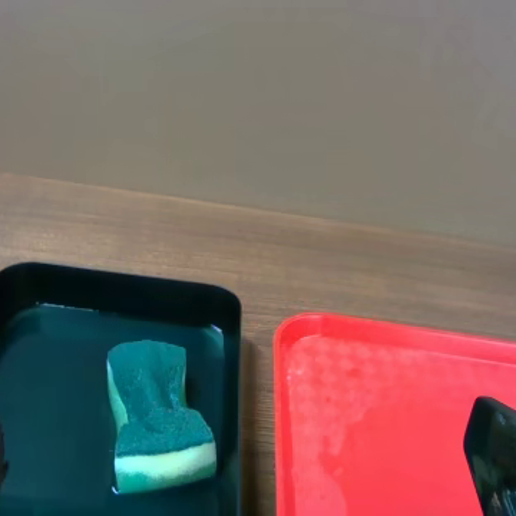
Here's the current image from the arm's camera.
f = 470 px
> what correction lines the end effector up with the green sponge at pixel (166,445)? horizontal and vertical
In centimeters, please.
left: 3.7 / down: 12.7
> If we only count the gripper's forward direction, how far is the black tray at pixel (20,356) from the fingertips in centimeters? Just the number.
19.6
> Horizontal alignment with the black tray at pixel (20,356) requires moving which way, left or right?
left
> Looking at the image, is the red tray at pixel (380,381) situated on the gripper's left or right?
right
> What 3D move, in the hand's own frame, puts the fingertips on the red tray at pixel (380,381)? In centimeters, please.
right: 11.2 / down: 17.2 / forward: 21.1
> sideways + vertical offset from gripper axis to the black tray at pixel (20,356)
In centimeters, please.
left: 15.3 / down: 13.6
